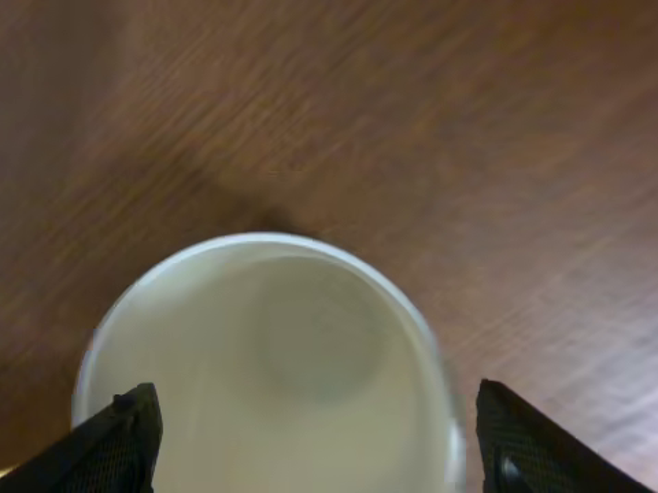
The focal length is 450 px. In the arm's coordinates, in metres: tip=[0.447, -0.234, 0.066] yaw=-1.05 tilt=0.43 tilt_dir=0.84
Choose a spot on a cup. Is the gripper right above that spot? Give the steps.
Cup: at (277, 340)
Going straight down, the gripper lands at: (337, 333)
Error right in the image ≈ -0.023 m
Error up in the image ≈ -0.003 m
Image right, in the arm's axes = (cos(yaw), sin(yaw)) = (cos(-1.05), sin(-1.05)) = (0.498, -0.867)
Image up, in the arm's axes = (-sin(yaw), cos(yaw)) = (0.867, 0.498)
Move = error right × image right + error up × image up = -0.023 × (0.498, -0.867) + (-0.003) × (0.867, 0.498) = (-0.014, 0.018) m
Target = tip + move = (0.447, -0.234) + (-0.014, 0.018) = (0.433, -0.216) m
Length of the move = √((-0.014)² + 0.018²) = 0.023 m
Lined up (within 0.02 m)? 0.023 ≥ 0.02, so no
